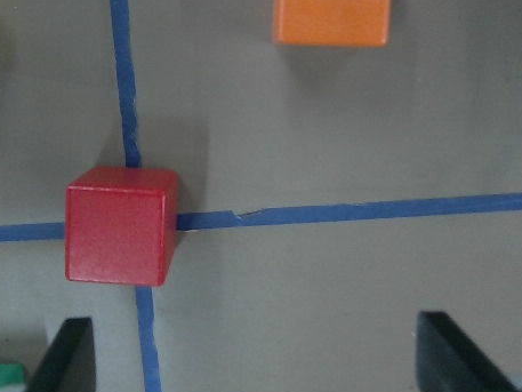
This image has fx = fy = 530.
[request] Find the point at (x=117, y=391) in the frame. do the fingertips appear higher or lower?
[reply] higher
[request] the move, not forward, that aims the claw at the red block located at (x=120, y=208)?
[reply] 5.7 centimeters left and 1.1 centimeters up
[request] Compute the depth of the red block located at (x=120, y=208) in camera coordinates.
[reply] 25.8 centimeters
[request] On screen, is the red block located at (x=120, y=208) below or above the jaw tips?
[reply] above
